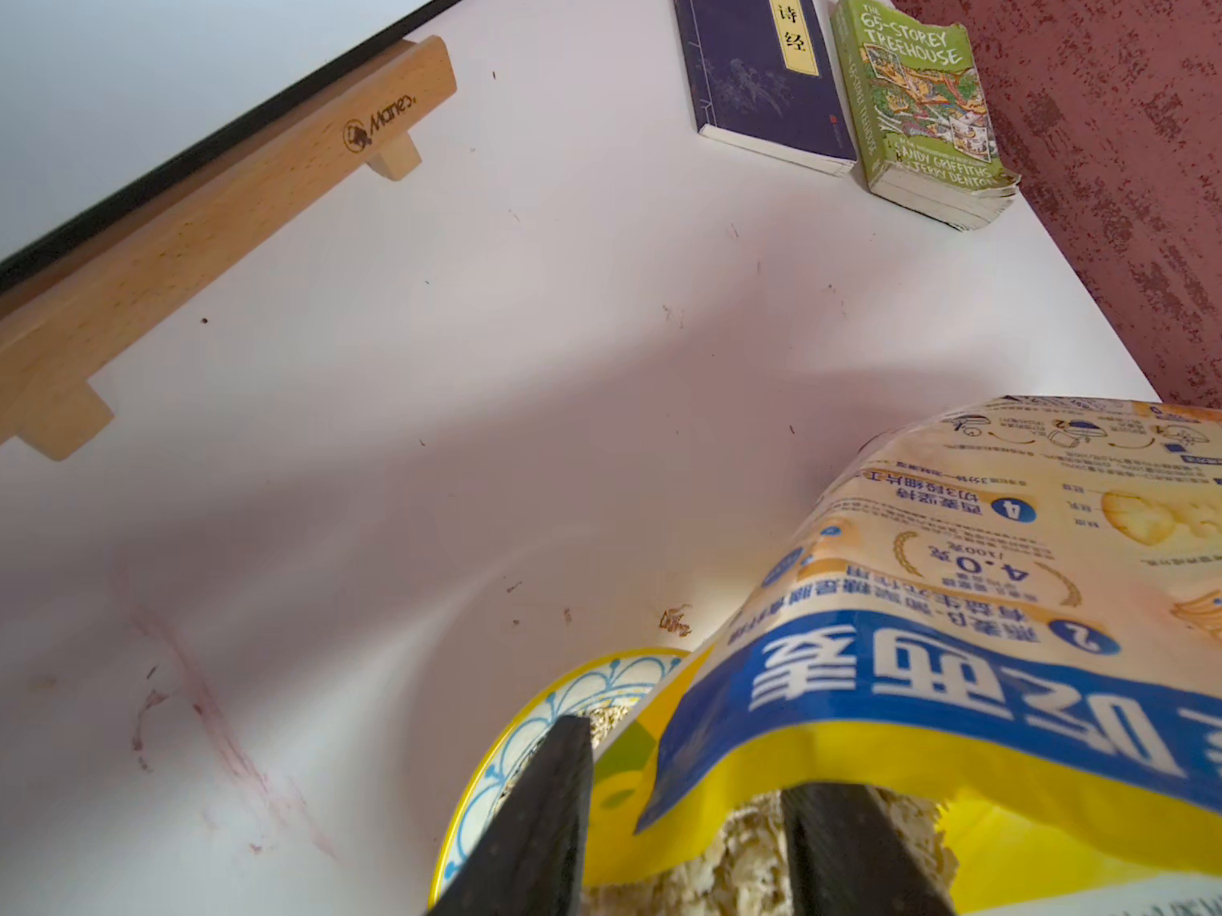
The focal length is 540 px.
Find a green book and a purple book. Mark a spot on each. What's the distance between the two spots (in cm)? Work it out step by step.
Green book: pixel (935, 167), depth ≈ 43.0 cm
Purple book: pixel (753, 34), depth ≈ 41.5 cm
Gap in the image plane ≈ 17.2 cm
Depth gap = 43.0 - 41.5 = 1.5 cm
Total distance = √(gap in the image plane² + depth gap²) = √(17.2² + 1.5²) = 17.3 cm
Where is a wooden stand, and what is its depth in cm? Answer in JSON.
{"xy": [65, 341], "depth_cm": 14.0}
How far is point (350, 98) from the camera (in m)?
0.192
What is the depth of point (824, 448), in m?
0.321
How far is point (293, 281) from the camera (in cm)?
22.0
